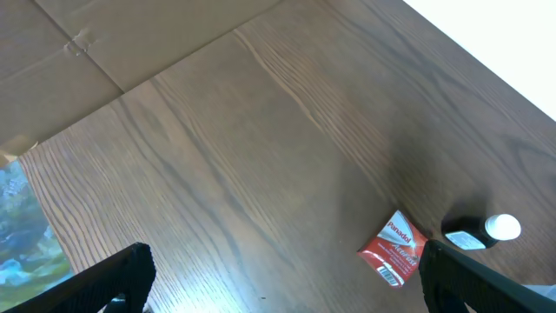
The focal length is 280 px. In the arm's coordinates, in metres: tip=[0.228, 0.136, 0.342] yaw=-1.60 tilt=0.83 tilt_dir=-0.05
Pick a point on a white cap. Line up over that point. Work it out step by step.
White cap: at (502, 226)
Spot straight below the gripper: (272, 264)
Error right in the picture ≈ 0.278 m
Error up in the picture ≈ 0.043 m
Picture right, in the arm's axes = (cos(yaw), sin(yaw)) = (cos(-1.60), sin(-1.60)) = (-0.029, -1.000)
Picture up, in the arm's axes = (-sin(yaw), cos(yaw)) = (1.000, -0.029)
Move = error right × picture right + error up × picture up = 0.278 × (-0.029, -1.000) + 0.043 × (1.000, -0.029) = (0.035, -0.279) m
Target = tip + move = (0.228, 0.136) + (0.035, -0.279) = (0.263, -0.143) m
Distance to move = √(0.035² + (-0.279)²) = 0.281 m
Already lined up (within 0.02 m)? 0.281 ≥ 0.02, so no
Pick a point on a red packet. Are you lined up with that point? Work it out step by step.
Red packet: at (393, 252)
Spot straight below the gripper: (272, 264)
Error right in the picture ≈ 0.171 m
Error up in the picture ≈ 0.016 m
Picture right, in the arm's axes = (cos(yaw), sin(yaw)) = (cos(-1.60), sin(-1.60)) = (-0.029, -1.000)
Picture up, in the arm's axes = (-sin(yaw), cos(yaw)) = (1.000, -0.029)
Move = error right × picture right + error up × picture up = 0.171 × (-0.029, -1.000) + 0.016 × (1.000, -0.029) = (0.011, -0.171) m
Target = tip + move = (0.228, 0.136) + (0.011, -0.171) = (0.239, -0.035) m
Distance to move = √(0.011² + (-0.171)²) = 0.171 m
Lined up (within 0.02 m)? 0.171 ≥ 0.02, so no
